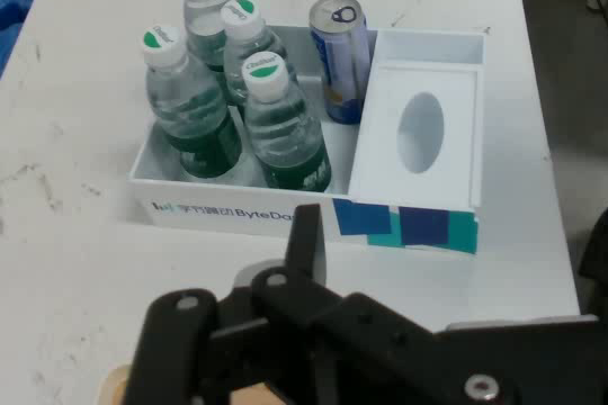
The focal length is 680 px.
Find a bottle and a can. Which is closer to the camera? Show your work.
Bottle: at (284, 129), depth ≈ 52.3 cm
Can: at (339, 30), depth ≈ 59.1 cm
Depths: 52.3 < 59.1
Answer: bottle
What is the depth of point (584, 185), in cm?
130.3
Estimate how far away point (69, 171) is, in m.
0.69
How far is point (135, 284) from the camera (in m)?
0.61
